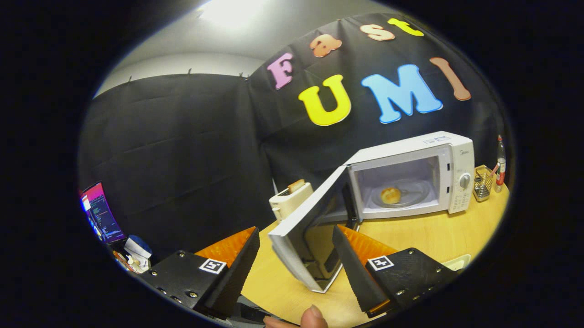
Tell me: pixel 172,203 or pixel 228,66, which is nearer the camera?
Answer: pixel 172,203
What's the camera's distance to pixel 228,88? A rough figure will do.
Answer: approximately 93 cm
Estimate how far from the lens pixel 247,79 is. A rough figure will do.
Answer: approximately 105 cm
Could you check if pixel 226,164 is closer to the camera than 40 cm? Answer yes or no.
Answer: no
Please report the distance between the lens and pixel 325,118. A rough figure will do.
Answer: approximately 76 cm
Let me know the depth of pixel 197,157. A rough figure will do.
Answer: approximately 72 cm
